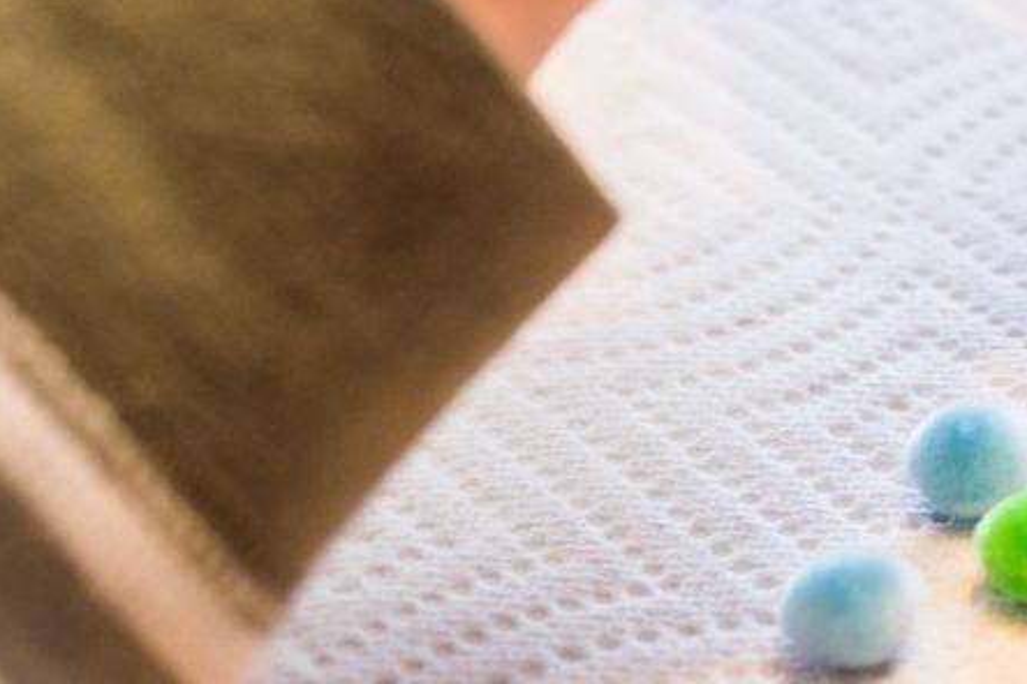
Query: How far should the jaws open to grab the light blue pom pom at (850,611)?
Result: about 1.1 cm
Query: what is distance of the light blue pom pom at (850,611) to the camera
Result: about 26.4 cm
